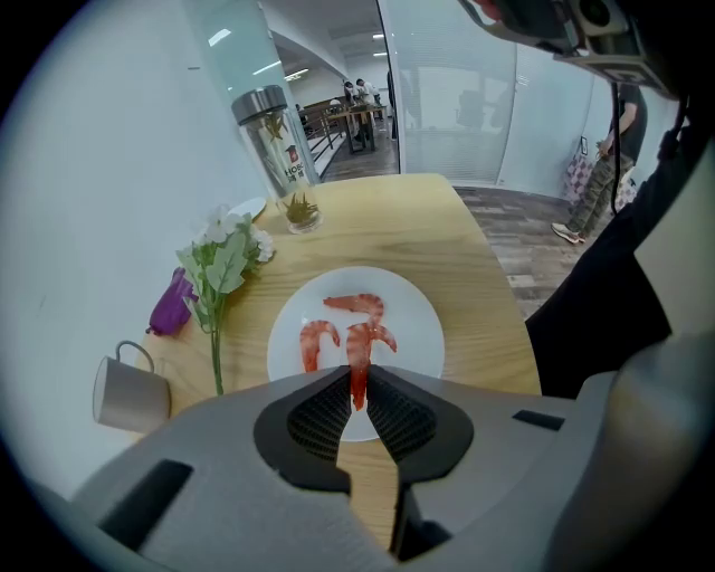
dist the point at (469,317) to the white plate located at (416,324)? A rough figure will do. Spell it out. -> Five centimetres.
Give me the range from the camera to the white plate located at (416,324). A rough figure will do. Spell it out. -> Thirteen centimetres.
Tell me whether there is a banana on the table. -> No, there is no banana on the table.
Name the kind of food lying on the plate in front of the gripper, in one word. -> Shrimp
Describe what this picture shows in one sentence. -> A gripper with black fingers reaches over a white plate of shrimp on a light wooden table, with a mug, a purple object, white flowers and a clear bottle off to the left and people in the background.
